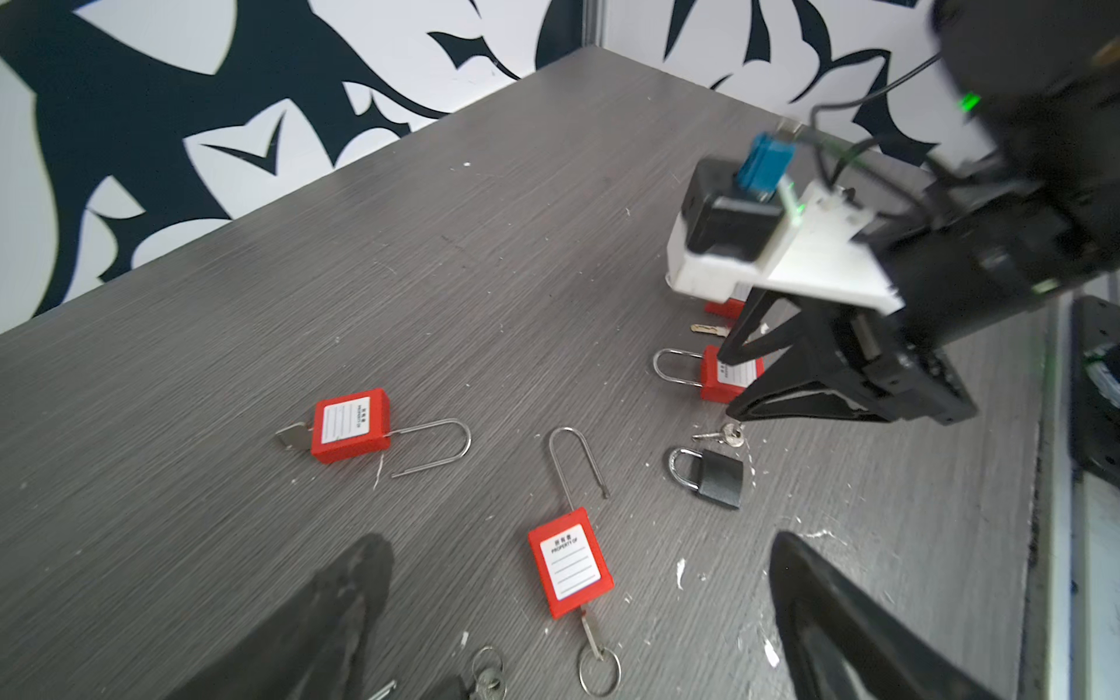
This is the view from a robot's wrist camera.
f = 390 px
Give me the width of the black padlock at 717,487, please. Round it. Spell it out.
Answer:
three centimetres
Let me know the depth of the black padlock at 717,487. Round it. Spell it out.
Answer:
twenty-seven centimetres
